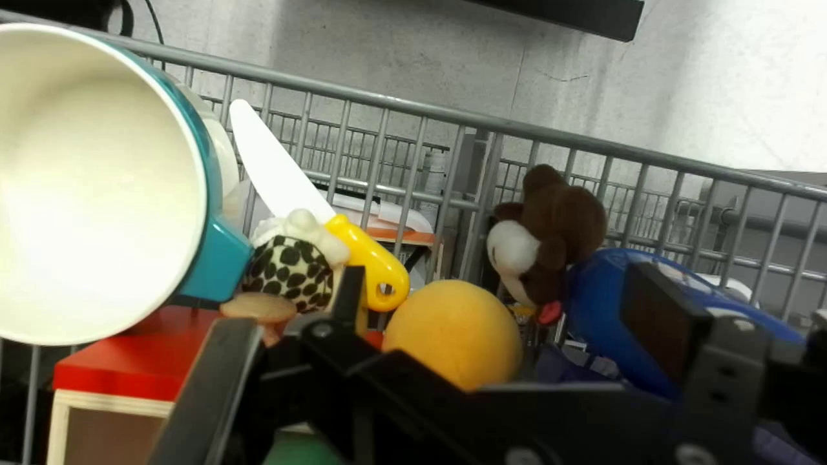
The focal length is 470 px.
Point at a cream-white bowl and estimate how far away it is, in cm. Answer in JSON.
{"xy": [90, 194], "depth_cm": 22.3}
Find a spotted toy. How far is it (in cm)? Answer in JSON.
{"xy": [288, 268], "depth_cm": 22.4}
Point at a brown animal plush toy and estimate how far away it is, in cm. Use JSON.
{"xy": [558, 223], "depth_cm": 21.5}
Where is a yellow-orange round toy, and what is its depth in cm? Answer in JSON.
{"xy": [455, 333], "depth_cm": 21.2}
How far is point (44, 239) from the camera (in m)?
0.223
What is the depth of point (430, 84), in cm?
95.5
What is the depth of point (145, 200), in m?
0.228
